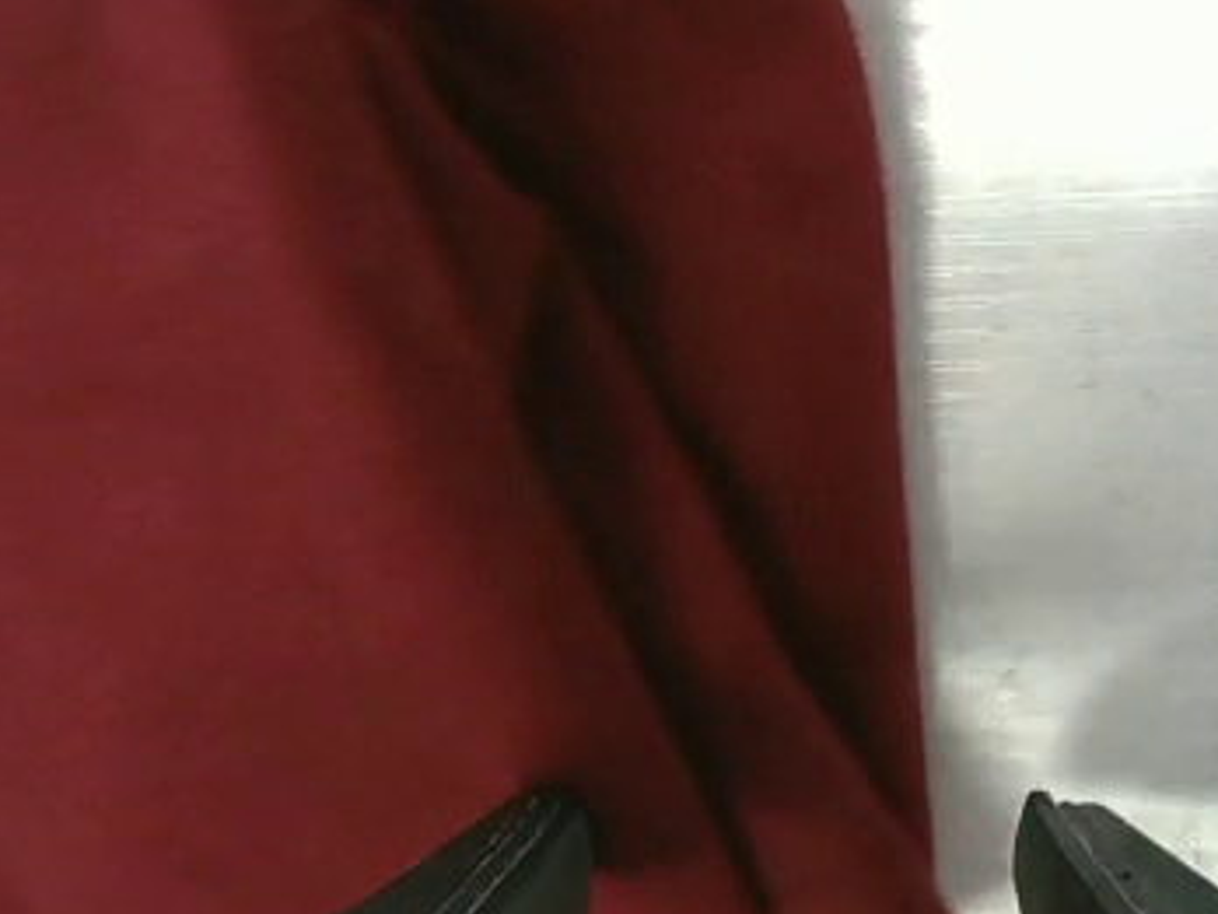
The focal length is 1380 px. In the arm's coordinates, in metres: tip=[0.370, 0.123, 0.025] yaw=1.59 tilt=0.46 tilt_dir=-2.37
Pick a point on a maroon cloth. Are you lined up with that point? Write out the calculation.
Maroon cloth: pixel (295, 393)
Spot straight below the gripper: (793, 781)
Offset right in the picture ≈ -0.049 m
Offset up in the picture ≈ 0.042 m
Picture right, in the arm's axes = (cos(yaw), sin(yaw)) = (cos(1.59), sin(1.59)) = (-0.019, 1.000)
Picture up, in the arm's axes = (-sin(yaw), cos(yaw)) = (-1.000, -0.019)
Move = offset right × picture right + offset up × picture up = -0.049 × (-0.019, 1.000) + 0.042 × (-1.000, -0.019) = (-0.041, -0.050) m
Target = tip + move = (0.370, 0.123) + (-0.041, -0.050) = (0.329, 0.073) m
Distance to move = √((-0.041)² + (-0.050)²) = 0.065 m
Lined up (within 0.02 m)? 0.065 ≥ 0.02, so no
